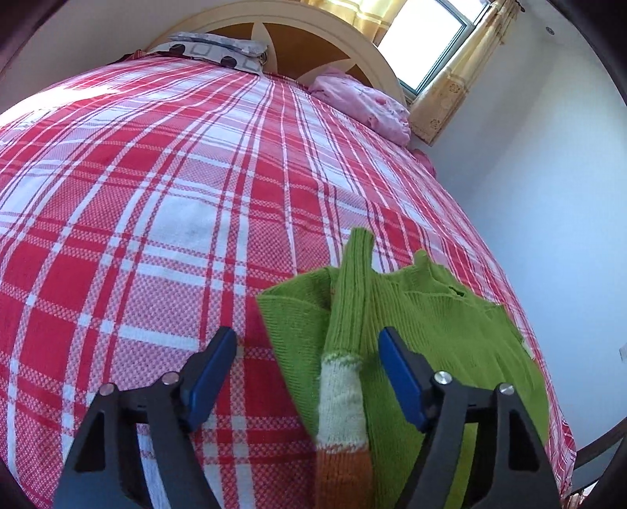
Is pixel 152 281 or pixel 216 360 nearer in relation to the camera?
pixel 216 360

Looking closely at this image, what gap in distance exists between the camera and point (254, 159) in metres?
0.239

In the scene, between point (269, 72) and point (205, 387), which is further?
point (269, 72)

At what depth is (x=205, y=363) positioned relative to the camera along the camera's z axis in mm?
80

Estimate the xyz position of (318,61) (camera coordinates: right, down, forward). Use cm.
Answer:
(7.1, -122.8, 103.6)

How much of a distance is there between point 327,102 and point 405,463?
1.195m

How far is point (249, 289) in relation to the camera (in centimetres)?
14.3

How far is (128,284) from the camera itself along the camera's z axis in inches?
4.10

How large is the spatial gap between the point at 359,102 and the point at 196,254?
1.166 metres

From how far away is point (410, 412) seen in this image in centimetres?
6.8

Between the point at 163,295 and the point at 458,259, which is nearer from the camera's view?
the point at 163,295

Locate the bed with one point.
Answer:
(156, 195)

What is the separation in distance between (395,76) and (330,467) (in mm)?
1742

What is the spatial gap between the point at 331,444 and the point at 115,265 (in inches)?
5.58

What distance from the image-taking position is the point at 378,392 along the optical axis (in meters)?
0.103

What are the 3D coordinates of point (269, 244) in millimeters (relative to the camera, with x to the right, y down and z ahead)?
(-27, -17, 173)

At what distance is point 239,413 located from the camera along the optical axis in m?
0.096

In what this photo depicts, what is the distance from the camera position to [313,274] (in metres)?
0.153
